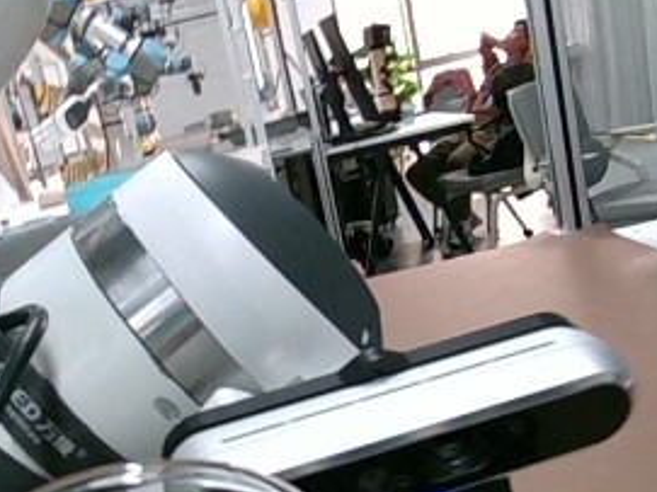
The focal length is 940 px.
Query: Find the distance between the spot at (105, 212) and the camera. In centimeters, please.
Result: 31.0 cm
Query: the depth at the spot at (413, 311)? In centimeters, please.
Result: 123.9 cm
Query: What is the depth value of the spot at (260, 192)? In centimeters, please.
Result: 30.7 cm
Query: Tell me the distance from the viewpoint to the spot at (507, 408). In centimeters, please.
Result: 20.5 cm
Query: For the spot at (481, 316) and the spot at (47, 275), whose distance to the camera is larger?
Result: the spot at (481, 316)
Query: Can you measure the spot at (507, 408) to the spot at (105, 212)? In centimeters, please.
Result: 16.1 cm
